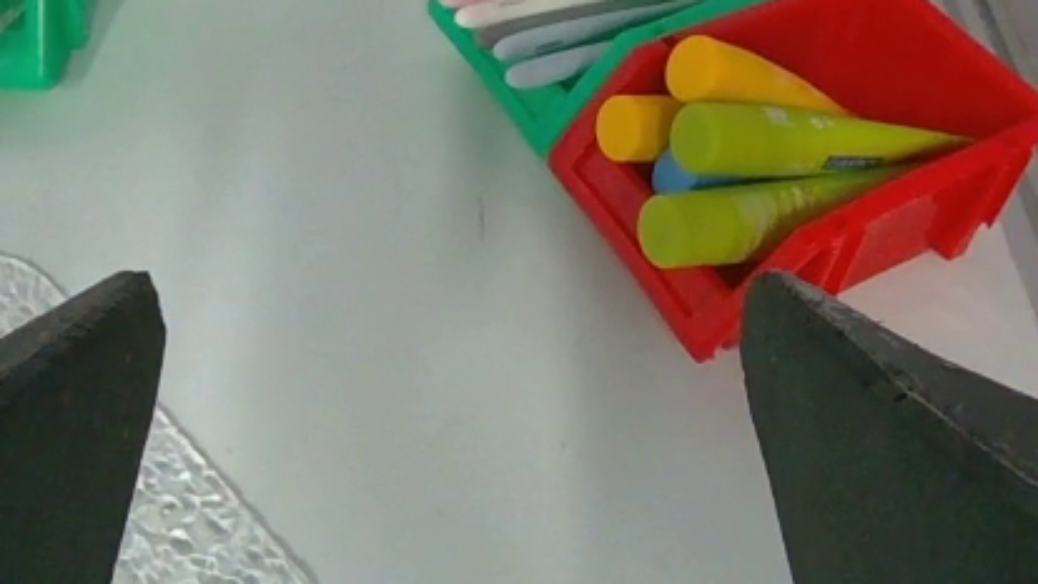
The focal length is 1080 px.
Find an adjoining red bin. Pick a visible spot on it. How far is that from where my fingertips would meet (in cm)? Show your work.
Where the fingertips would meet: pixel (446, 292), depth ≈ 14.9 cm
Adjoining red bin: pixel (851, 31), depth ≈ 50.4 cm
Ahead = object depth − fingertip depth = 50.4 − 14.9 = 35.5 cm
Right of the fingertips ≈ 18.9 cm
Down from the fingertips ≈ -8.1 cm
Total distance = √(ahead² + right² + down²) = √(35.5² + 18.9² + (-8.1)²) = 41.0 cm
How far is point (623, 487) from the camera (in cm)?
41.6
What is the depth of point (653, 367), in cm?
45.1
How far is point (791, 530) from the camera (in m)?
0.130
